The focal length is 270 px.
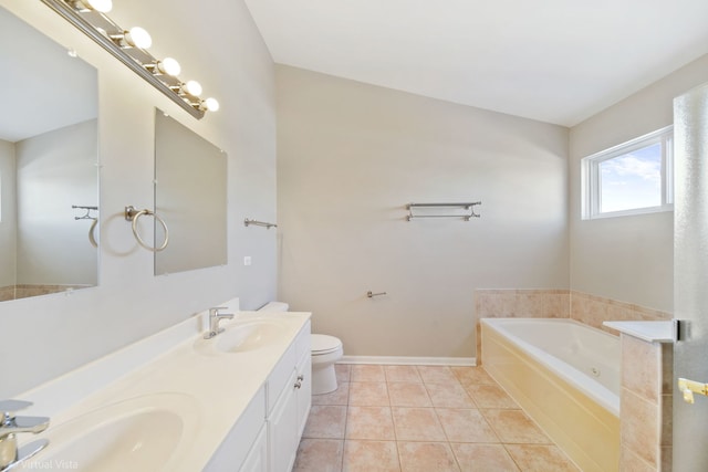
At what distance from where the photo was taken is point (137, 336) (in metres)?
1.06

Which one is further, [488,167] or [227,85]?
[488,167]

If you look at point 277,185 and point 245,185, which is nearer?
point 245,185

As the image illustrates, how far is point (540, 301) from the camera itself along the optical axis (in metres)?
2.77

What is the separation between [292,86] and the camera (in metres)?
2.75

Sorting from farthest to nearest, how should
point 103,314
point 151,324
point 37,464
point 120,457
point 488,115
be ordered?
point 488,115 > point 151,324 > point 103,314 > point 120,457 > point 37,464

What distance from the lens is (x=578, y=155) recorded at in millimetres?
2678

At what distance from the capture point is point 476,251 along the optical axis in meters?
2.76

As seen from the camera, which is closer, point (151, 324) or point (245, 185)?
point (151, 324)

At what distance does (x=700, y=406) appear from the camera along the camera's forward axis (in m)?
0.89

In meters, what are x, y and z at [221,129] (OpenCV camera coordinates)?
(-0.83, -0.67, 1.71)

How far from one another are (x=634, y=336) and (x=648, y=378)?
6.1 inches

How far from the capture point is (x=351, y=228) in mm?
2764

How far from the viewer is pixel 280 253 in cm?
276

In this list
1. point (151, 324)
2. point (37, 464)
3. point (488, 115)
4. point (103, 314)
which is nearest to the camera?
point (37, 464)

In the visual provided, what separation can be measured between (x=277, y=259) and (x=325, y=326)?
2.77 feet

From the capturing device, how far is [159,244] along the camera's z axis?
121 cm

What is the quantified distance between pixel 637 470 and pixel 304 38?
3283mm

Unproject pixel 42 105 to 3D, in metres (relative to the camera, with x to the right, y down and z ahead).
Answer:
(-0.88, -0.37, 0.77)

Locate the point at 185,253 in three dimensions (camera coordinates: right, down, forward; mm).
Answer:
(-851, 89, 1372)

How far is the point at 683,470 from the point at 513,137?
2.60 meters

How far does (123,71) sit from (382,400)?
248 cm

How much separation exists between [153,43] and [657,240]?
3.31 m
